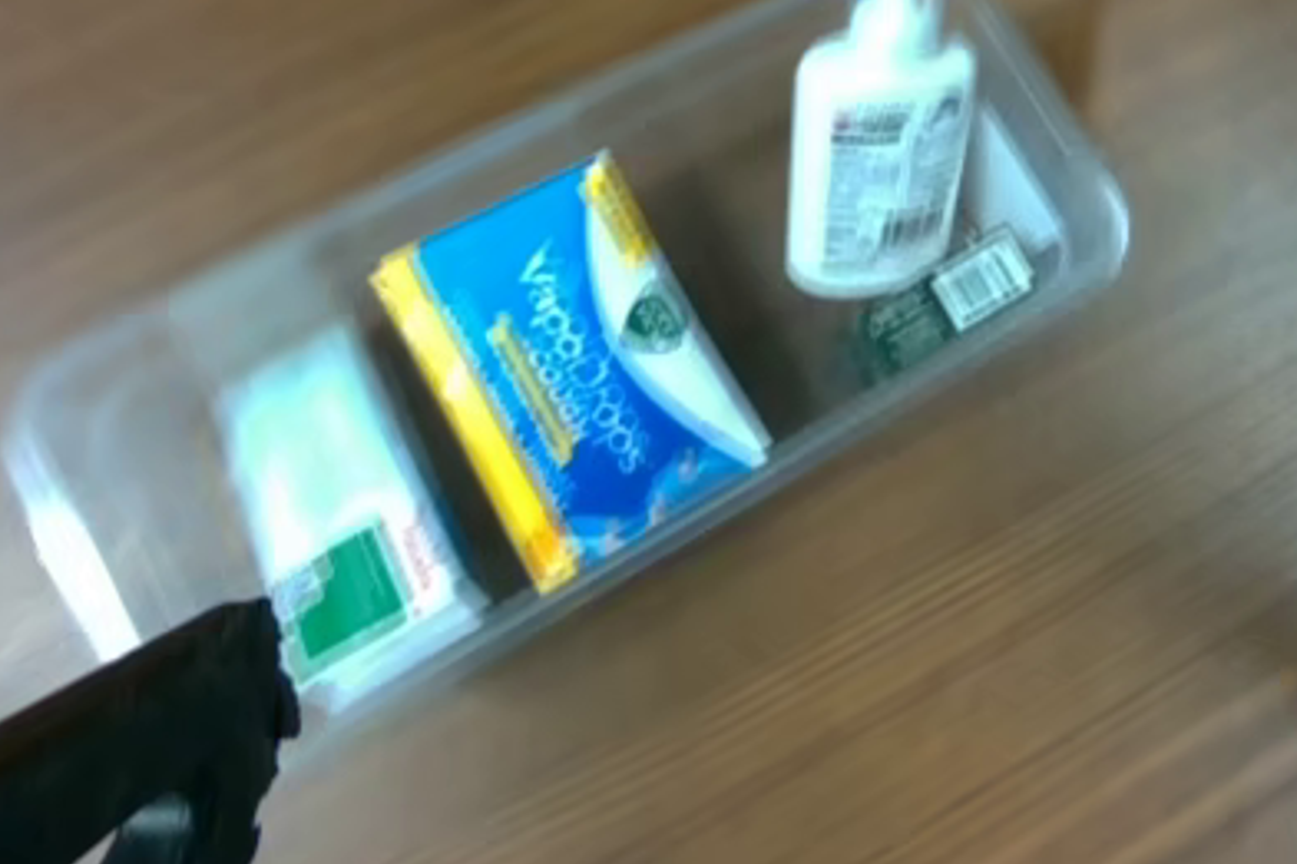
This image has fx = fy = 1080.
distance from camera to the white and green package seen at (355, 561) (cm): 32.0
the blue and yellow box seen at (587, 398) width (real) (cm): 8.2
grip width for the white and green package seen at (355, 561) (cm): 5.2
